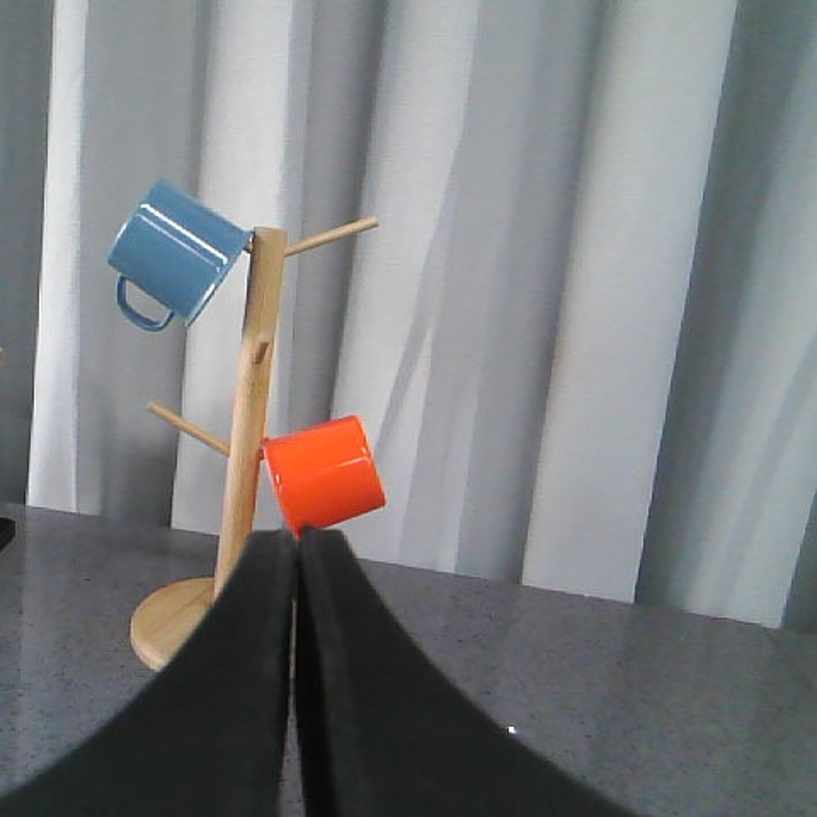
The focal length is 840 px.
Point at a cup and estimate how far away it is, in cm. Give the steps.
Pixel: (174, 247)
Opposite edges: (122, 230), (214, 291)
Size in the image = √((214 − 122)² + (291 − 230)²) = 110 px
True size ≈ 6.6 cm
Distance from the camera = focal length × true size / size in the image = 840 × 6.6 / 110 = 50.4 cm
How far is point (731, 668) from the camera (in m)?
0.63
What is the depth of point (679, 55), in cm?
60.0
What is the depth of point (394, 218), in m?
0.66
